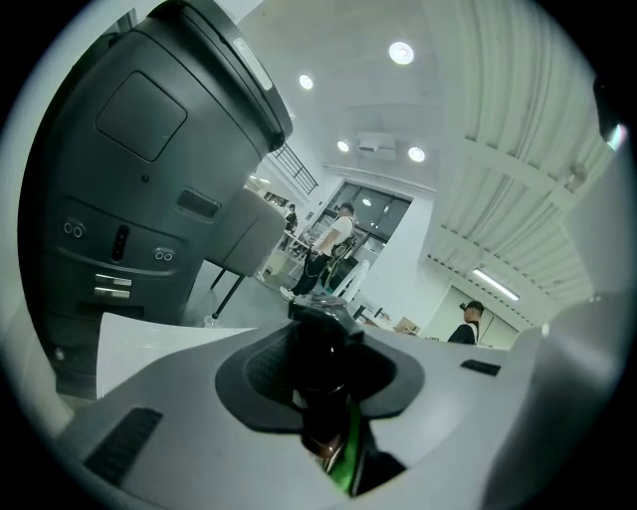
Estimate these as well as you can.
1. So how much further back is the point at (x=423, y=227) than the point at (x=275, y=118), then in meters? Answer in JSON.
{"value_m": 3.78}
2. Estimate the distance that separates the point at (x=397, y=184) and the point at (x=423, y=227). Give it in meters. Answer in JSON.
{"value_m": 1.80}
3. Which object, the point at (x=412, y=306) or the point at (x=408, y=191), has more distance to the camera? Answer in JSON.
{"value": "point at (x=408, y=191)"}
4. The point at (x=393, y=161) to the point at (x=275, y=118), how far in meters? Answer in JSON.
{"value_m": 5.39}
5. Tell me the distance from the camera to the point at (x=393, y=161). Give it in meters. Answer in JSON.
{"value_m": 4.21}
6. Checking: how far is the point at (x=365, y=294) from my camera right now in meters? Answer in JSON.
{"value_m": 4.40}
